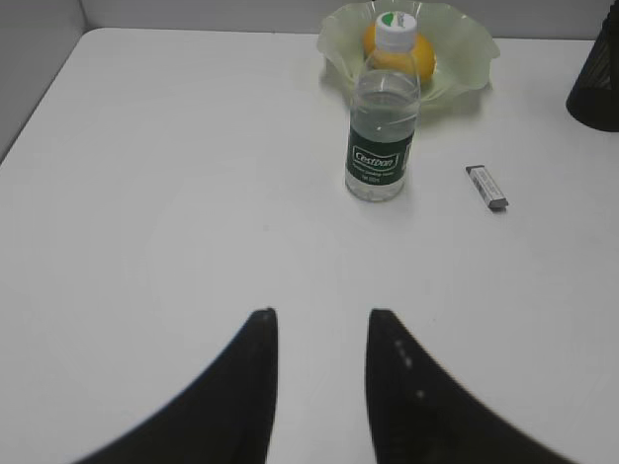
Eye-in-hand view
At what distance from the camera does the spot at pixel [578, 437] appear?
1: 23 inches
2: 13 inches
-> 2
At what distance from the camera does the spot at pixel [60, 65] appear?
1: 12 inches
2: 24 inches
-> 2
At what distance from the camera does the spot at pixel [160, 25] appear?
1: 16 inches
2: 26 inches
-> 2
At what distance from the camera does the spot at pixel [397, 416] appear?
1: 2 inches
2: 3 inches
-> 2
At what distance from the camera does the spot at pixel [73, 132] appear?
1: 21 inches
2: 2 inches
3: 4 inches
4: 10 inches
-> 1
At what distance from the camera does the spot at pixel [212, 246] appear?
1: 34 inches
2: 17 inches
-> 2
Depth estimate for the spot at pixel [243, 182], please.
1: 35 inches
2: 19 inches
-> 2
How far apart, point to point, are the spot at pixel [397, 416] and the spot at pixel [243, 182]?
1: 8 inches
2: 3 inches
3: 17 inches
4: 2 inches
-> 3
